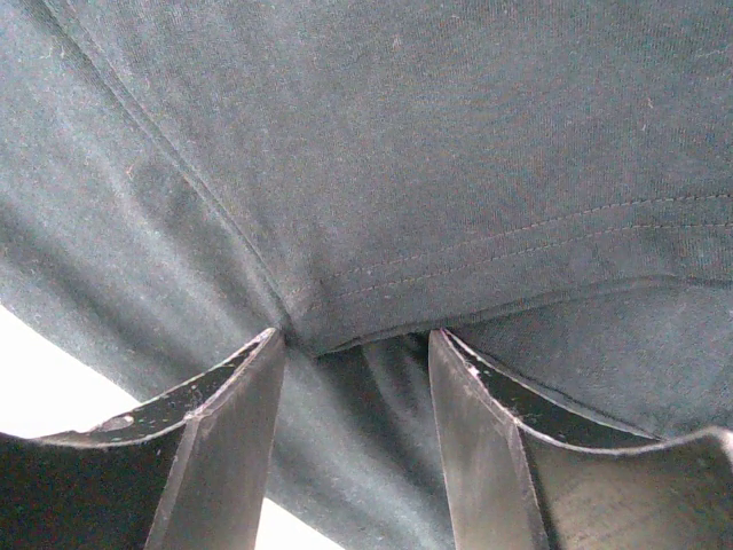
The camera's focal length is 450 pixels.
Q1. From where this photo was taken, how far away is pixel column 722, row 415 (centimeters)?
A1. approximately 14.0 cm

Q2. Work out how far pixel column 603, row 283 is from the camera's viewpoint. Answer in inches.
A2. approximately 5.1 in

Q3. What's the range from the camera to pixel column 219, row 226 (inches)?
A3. approximately 5.9 in

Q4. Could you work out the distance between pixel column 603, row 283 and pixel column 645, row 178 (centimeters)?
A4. approximately 3.1 cm

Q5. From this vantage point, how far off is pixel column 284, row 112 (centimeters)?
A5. approximately 13.3 cm

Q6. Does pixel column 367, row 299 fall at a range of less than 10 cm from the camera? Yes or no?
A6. no

